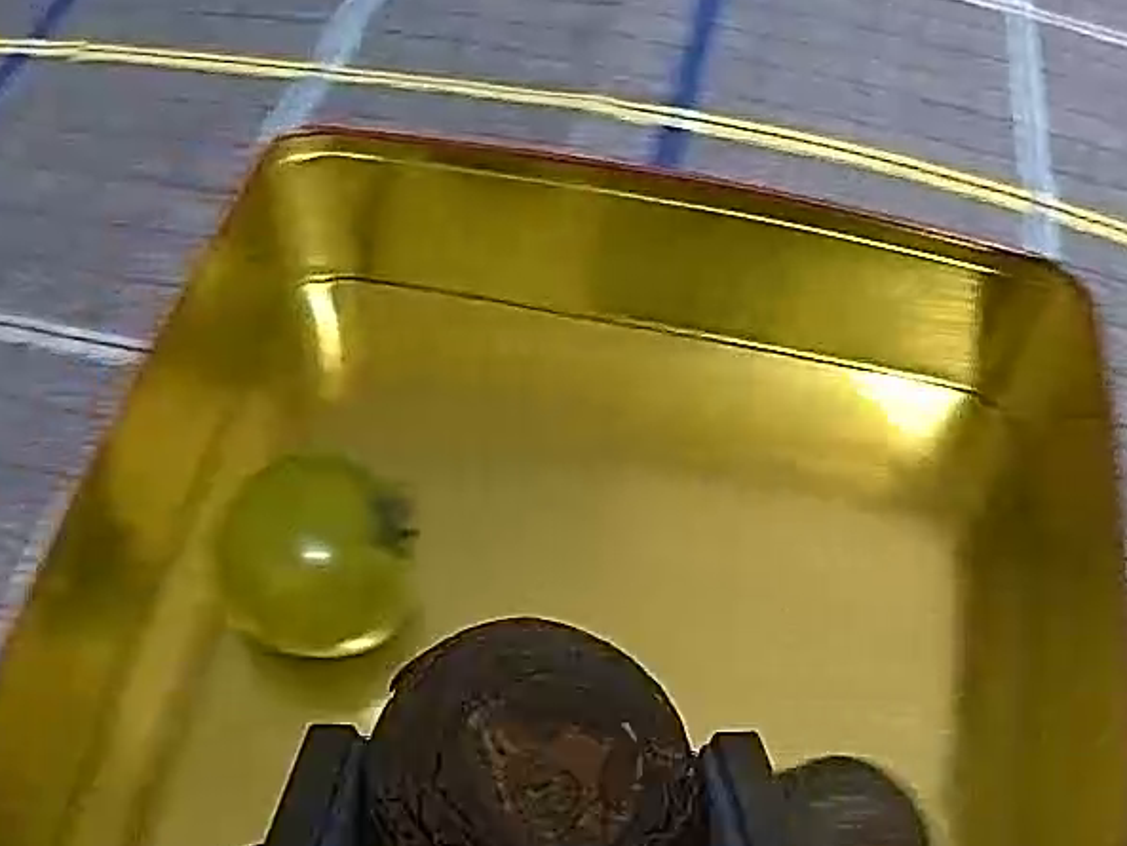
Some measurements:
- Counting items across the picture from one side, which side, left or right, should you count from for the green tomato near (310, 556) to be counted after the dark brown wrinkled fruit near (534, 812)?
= right
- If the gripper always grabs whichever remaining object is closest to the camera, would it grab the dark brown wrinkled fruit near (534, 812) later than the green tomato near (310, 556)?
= no
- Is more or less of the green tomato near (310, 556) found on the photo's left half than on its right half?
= more
